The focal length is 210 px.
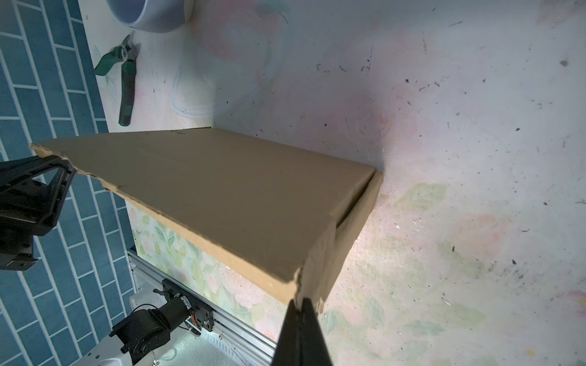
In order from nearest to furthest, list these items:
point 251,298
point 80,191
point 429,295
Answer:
1. point 429,295
2. point 251,298
3. point 80,191

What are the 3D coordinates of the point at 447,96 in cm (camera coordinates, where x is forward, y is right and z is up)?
(19.9, 14.4, 8.6)

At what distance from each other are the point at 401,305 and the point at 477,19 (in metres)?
0.294

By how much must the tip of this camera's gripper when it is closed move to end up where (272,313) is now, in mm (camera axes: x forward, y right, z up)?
(309, -49, -173)

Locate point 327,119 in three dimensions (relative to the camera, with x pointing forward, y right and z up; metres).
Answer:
(0.260, 0.037, 0.085)

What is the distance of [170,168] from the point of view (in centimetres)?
16.0

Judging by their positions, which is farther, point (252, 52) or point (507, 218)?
point (252, 52)

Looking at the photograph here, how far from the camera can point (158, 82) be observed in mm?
401

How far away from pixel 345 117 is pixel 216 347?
2.027 ft

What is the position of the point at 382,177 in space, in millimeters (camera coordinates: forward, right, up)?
(244, 100, 15)

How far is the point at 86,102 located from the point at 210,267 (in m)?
0.542

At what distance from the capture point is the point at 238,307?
0.455 m

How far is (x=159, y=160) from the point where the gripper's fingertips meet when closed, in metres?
0.161

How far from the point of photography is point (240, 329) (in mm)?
473

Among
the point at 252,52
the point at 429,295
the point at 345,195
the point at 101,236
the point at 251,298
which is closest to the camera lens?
the point at 345,195

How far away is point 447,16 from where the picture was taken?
18.5cm

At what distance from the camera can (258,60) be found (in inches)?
11.24

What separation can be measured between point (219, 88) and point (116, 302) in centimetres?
78.1

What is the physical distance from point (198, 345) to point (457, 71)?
2.602 ft

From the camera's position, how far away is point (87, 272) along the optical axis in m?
0.610

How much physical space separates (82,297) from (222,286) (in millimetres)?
498

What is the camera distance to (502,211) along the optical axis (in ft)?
0.656

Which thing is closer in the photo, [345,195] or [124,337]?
[345,195]

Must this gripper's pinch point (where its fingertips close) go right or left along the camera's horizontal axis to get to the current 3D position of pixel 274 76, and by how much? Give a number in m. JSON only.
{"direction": "left", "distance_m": 0.031}

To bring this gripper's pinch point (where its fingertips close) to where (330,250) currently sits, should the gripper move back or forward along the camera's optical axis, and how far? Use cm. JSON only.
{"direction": "forward", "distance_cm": 2.4}

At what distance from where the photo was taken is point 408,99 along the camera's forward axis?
214 millimetres

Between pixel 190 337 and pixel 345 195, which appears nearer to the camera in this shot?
pixel 345 195
